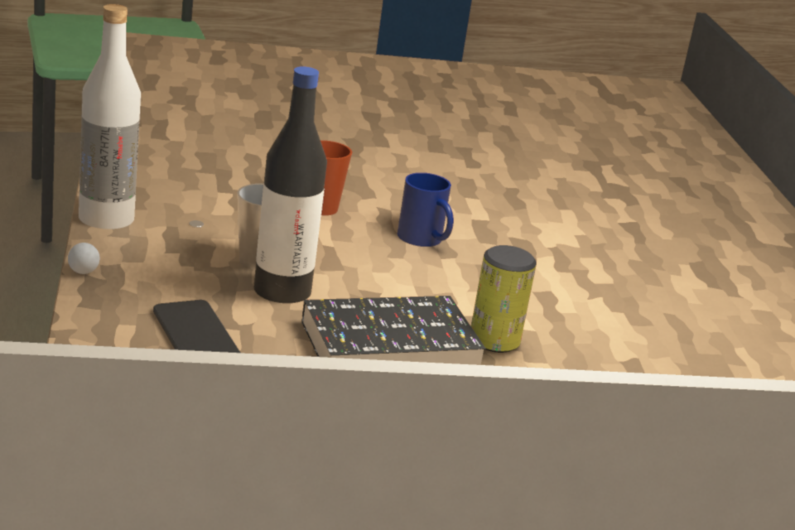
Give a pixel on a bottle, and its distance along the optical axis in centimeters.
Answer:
[109, 132], 181.2 centimeters

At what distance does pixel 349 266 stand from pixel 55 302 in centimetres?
40.6

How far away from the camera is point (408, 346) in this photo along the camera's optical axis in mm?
1636

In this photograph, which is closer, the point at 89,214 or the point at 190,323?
the point at 190,323

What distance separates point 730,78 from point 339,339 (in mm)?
1252

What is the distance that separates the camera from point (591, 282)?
1929mm

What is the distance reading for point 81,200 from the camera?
187.4 centimetres

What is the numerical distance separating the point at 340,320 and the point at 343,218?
1.202 ft

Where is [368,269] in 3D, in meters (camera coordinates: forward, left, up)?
(1.873, 0.039, -0.006)

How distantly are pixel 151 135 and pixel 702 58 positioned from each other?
3.764 ft

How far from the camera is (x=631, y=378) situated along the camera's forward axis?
1.286 m

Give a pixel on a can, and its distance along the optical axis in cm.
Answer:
[503,297], 167.8 cm

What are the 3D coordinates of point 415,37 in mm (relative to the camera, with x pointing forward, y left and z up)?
(4197, -55, 697)

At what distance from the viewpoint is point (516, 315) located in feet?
5.554

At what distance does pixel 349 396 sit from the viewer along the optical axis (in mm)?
1244

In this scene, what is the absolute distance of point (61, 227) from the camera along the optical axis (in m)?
3.491

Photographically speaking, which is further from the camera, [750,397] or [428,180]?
[428,180]

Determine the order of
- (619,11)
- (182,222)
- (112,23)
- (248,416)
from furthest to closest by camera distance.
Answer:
(619,11)
(182,222)
(112,23)
(248,416)

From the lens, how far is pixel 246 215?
1789 mm
